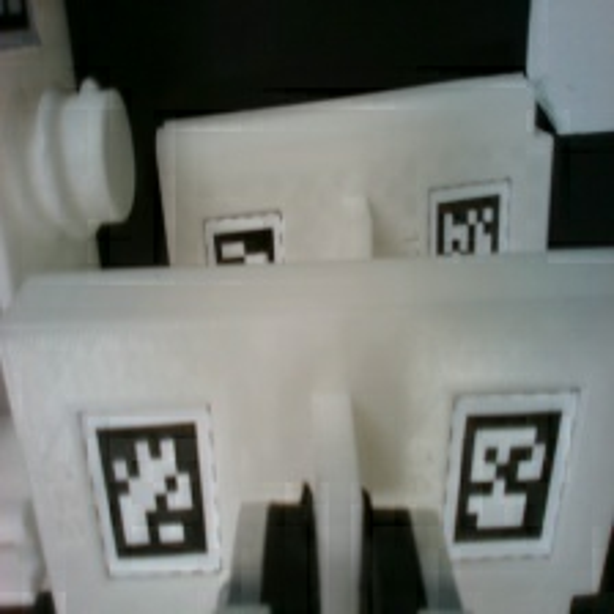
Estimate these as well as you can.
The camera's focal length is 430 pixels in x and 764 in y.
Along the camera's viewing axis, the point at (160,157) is 6 inches out.
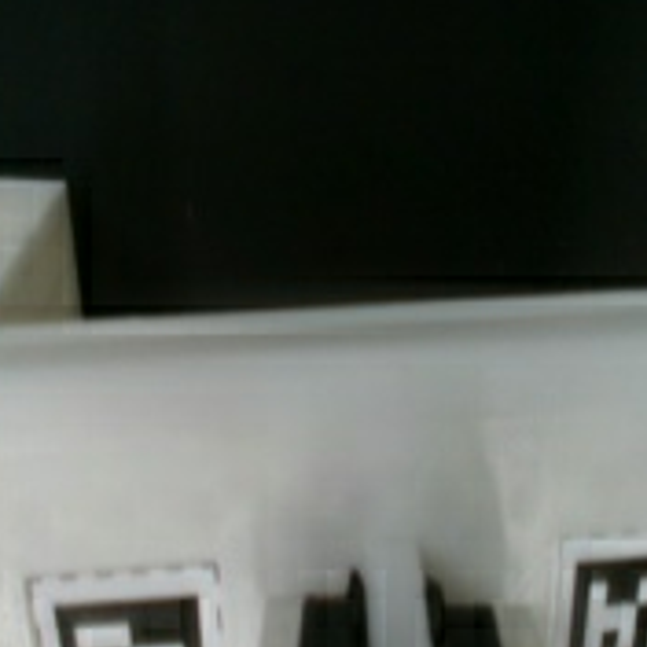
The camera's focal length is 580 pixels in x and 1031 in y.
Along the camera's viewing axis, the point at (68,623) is 4 inches out.
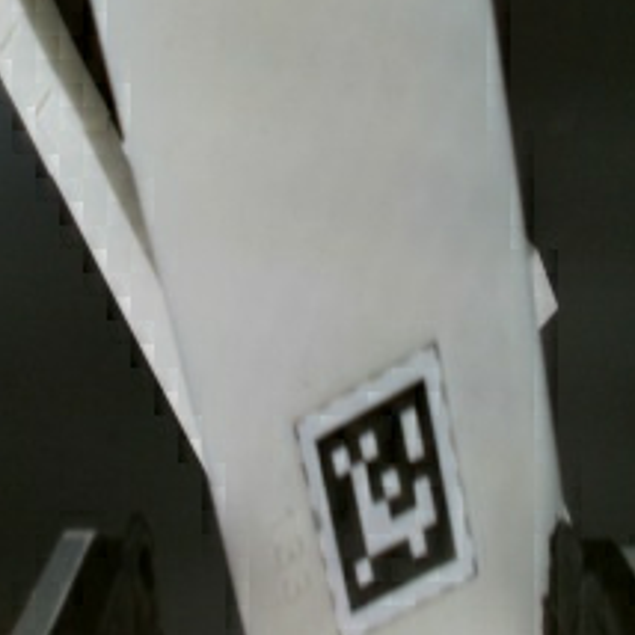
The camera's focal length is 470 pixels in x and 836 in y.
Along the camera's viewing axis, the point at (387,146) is 3 inches out.
